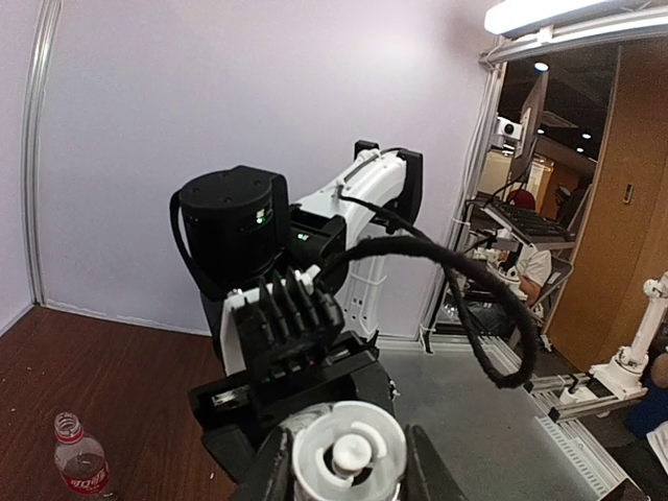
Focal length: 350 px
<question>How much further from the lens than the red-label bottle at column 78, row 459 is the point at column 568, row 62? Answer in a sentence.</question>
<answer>It's 299.4 centimeters deeper.</answer>
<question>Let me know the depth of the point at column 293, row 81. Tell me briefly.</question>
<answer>About 63.7 centimeters.</answer>
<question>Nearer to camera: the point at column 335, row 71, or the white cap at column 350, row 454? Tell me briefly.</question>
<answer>the white cap at column 350, row 454</answer>
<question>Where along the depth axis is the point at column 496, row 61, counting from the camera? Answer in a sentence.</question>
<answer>It's about 63.1 centimeters away.</answer>
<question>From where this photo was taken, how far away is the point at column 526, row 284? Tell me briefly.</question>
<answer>Depth: 164.1 centimeters.</answer>
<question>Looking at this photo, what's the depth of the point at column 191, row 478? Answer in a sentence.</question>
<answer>Its depth is about 38.8 centimeters.</answer>
